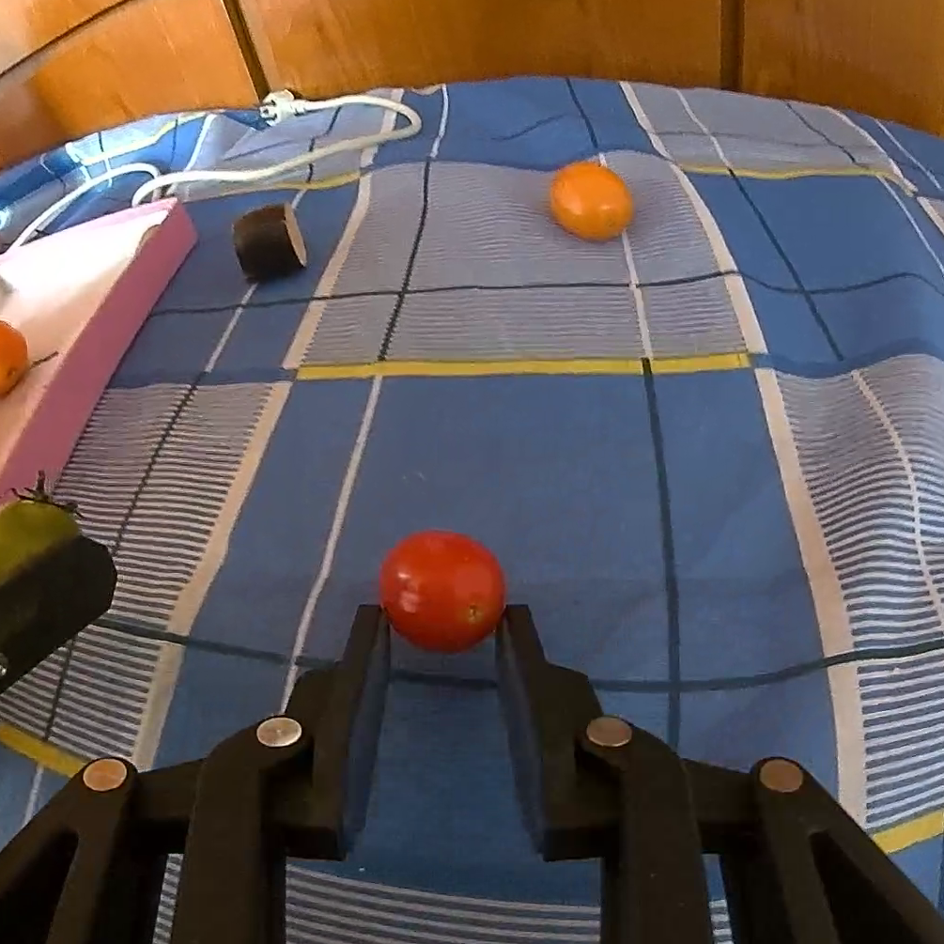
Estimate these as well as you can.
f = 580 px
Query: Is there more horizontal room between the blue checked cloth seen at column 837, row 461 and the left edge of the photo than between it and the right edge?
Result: yes
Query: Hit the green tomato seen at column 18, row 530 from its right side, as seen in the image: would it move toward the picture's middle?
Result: no
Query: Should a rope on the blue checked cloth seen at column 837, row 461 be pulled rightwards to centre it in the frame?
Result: no
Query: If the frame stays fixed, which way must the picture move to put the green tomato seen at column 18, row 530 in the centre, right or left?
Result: right
